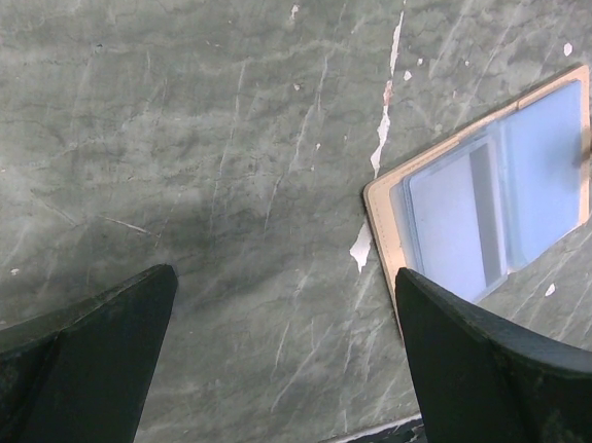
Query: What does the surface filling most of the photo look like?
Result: It is a dark grey, worn surface with fine cracks, scratches and pale chipped patches.
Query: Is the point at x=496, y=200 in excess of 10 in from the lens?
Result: nope
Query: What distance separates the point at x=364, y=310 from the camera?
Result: From the viewpoint of this photo, the point at x=364, y=310 is 8 in away.
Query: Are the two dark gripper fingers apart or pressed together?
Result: Apart
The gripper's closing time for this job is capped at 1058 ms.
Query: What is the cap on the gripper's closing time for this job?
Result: The gripper's closing time is capped at 1058 ms.
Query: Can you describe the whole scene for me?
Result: Two dark gripper fingers reach in from the bottom of the view over a scuffed grey surface. On the right, a flat tan board holds a pale blue panel with a raised section, and it runs up to the right edge of the photo. The left side of the surface is mostly empty.
